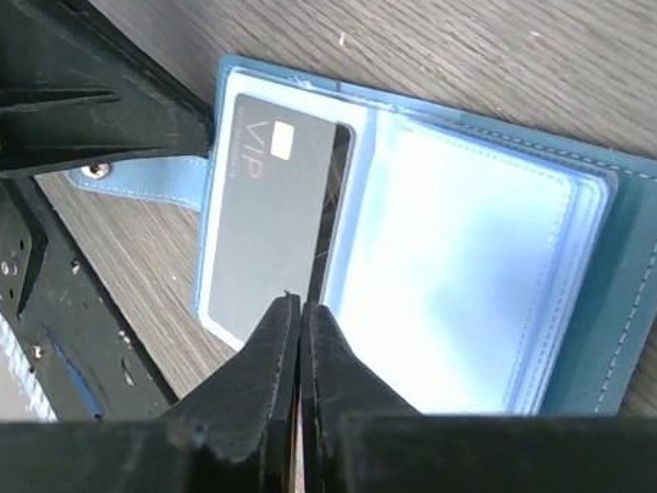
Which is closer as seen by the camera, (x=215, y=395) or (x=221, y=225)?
(x=215, y=395)

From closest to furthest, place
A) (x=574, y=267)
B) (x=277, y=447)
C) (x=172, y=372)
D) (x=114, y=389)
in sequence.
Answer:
1. (x=277, y=447)
2. (x=574, y=267)
3. (x=172, y=372)
4. (x=114, y=389)

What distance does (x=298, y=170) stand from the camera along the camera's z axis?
0.191 meters

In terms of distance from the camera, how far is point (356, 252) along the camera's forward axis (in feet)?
0.575

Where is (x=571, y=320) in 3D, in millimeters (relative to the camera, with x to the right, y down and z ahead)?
(54, 17, 141)

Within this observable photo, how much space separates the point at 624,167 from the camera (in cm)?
13.6

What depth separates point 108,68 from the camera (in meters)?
0.203

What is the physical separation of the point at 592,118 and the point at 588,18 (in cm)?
2.2

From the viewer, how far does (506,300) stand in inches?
5.65

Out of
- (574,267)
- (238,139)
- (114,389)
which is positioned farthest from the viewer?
(114,389)

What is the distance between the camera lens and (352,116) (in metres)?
0.175

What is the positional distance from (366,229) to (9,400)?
0.355 metres

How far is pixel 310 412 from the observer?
3.24 inches

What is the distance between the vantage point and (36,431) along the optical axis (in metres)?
0.032

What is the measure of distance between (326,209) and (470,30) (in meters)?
0.062

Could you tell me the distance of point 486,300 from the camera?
0.147 m

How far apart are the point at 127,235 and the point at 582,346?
8.42 inches

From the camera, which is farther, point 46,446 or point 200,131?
point 200,131

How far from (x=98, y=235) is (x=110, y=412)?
9.3 cm

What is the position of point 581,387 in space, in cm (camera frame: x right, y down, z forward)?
(5.8, 3.2, 14.4)

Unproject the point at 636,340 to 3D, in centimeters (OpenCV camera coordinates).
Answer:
(6.7, 2.1, 13.7)

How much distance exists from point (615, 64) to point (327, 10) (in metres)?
0.089

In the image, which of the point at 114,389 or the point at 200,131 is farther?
the point at 114,389
